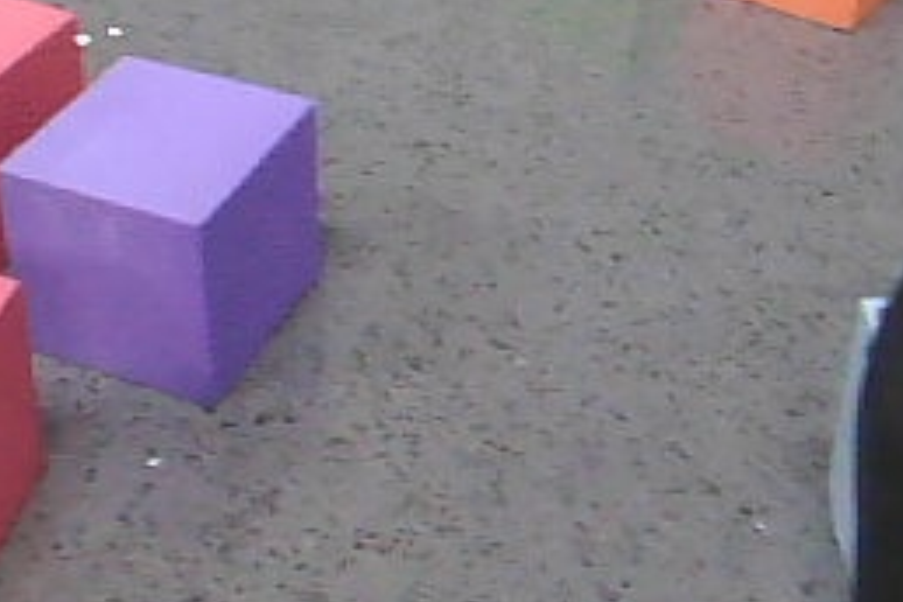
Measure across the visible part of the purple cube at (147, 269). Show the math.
True size ~ 8.2 cm
Endpoints: (119, 376), (199, 75)
Size in pixels = sqrt((199 - 119)**2 + (376 - 75)**2) = 311 px
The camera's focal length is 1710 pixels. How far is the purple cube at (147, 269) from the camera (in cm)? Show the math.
Depth = focal length * true size / size in pixels = 1710 * 8.2 / 311 = 45.1 cm
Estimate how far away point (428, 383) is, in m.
0.45
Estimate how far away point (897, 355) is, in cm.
11.1
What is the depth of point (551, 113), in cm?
55.8
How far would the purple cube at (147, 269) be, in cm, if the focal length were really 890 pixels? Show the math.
Depth = focal length * true size / size in pixels = 890 * 8.2 / 311 = 23.5 cm
